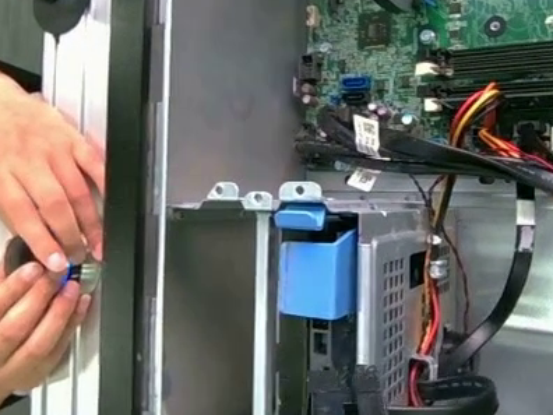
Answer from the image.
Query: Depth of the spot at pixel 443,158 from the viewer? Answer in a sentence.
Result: From where the picture was taken, the spot at pixel 443,158 is about 243 millimetres away.
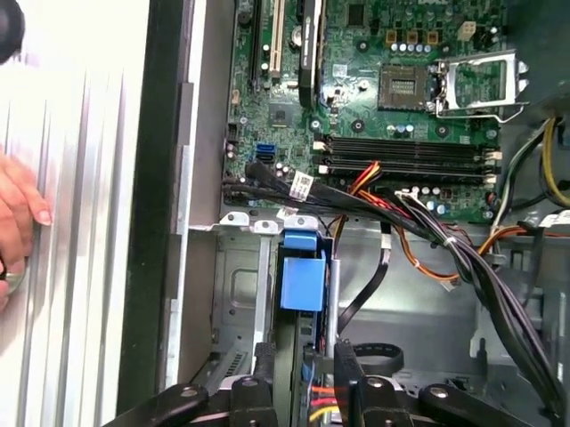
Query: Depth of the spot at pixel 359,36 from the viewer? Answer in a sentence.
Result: From where the picture was taken, the spot at pixel 359,36 is about 323 millimetres away.
